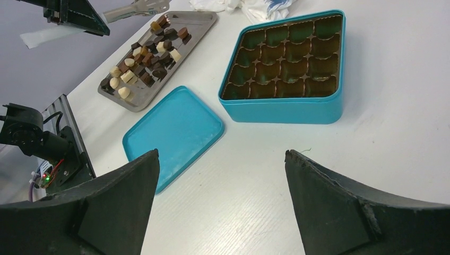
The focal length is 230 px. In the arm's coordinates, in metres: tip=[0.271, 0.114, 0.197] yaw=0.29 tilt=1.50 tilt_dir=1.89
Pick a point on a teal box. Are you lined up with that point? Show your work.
Teal box: pixel (282, 86)
Spot straight below the gripper: (280, 219)
Offset right in the image ≈ 0.037 m
Offset up in the image ≈ 0.180 m
Image right, in the arm's axes = (cos(yaw), sin(yaw)) = (cos(0.29), sin(0.29)) = (0.958, 0.286)
Image up, in the arm's axes = (-sin(yaw), cos(yaw)) = (-0.286, 0.958)
Move = offset right × image right + offset up × image up = 0.037 × (0.958, 0.286) + 0.180 × (-0.286, 0.958) = (-0.016, 0.183) m
New position = tip + move = (0.271, 0.114) + (-0.016, 0.183) = (0.255, 0.297) m
Distance to move = √((-0.016)² + 0.183²) = 0.184 m
Lined up (within 0.02 m)? 0.184 ≥ 0.02, so no
